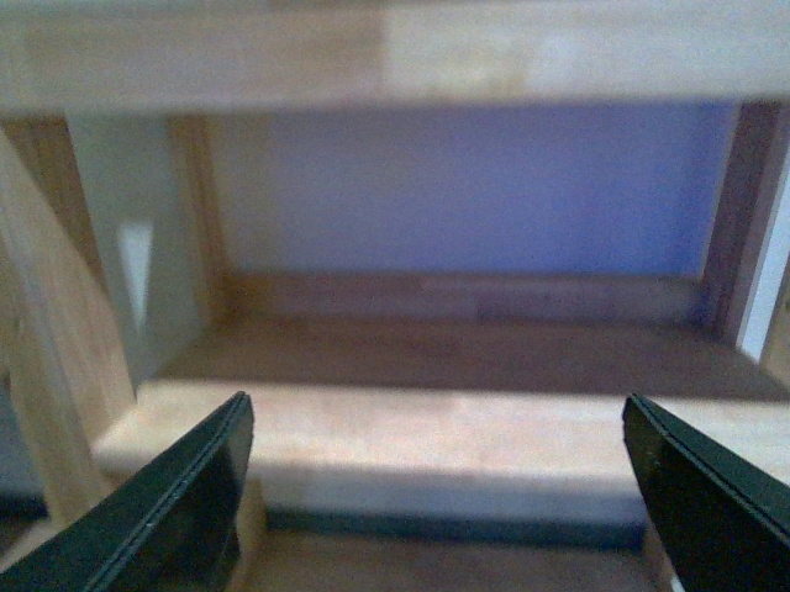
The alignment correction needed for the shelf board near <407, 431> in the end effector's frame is 0.2 centimeters to the right and 23.6 centimeters down.
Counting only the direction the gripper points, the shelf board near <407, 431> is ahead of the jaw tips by 23.2 centimeters.
